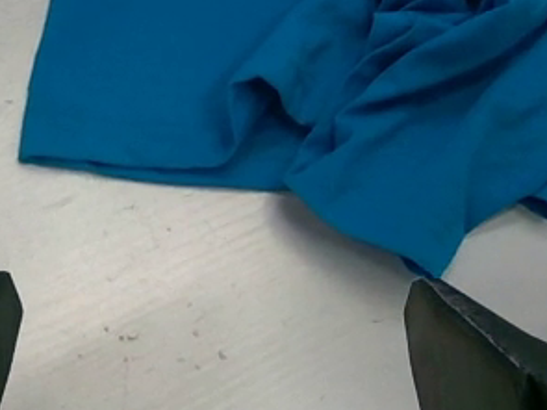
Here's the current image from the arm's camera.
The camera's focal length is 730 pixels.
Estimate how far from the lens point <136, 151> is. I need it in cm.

26.9 centimetres

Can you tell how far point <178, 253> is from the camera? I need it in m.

0.264 metres

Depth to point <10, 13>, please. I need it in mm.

277 millimetres

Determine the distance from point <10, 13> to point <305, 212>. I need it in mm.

138 millimetres

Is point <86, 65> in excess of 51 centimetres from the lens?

nope

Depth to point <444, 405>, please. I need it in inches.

5.0 inches

